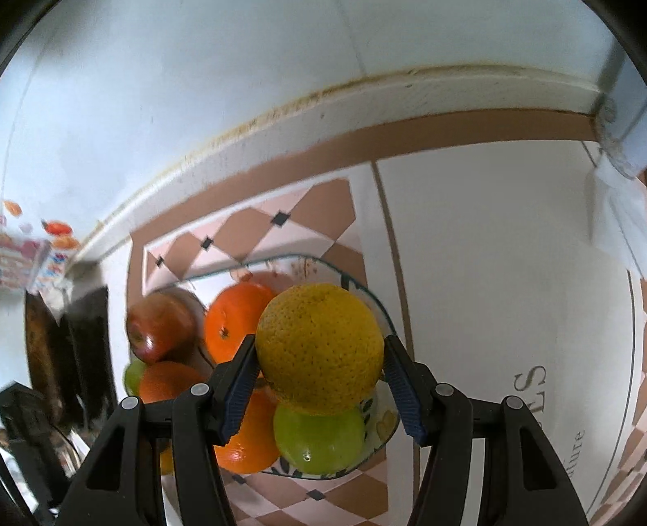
I need to know: is the white wall at (241, 78) over 0.058 meters from the camera? Return a boolean.

true

Can you tell me whether the green apple at (318, 445) or pixel (121, 302) is closer to the camera?

the green apple at (318, 445)

Please report the distance between the lens and pixel (426, 317).

around 0.153 meters

Is pixel (375, 202) out past 0.08 meters from the camera? Return a boolean.

true

Guess how far pixel (484, 222) is from the lens.

around 0.150 meters

please estimate depth for pixel (267, 65)

around 0.129 meters

Which would the camera see as farther away: pixel (480, 182) or pixel (531, 355)?

pixel (480, 182)

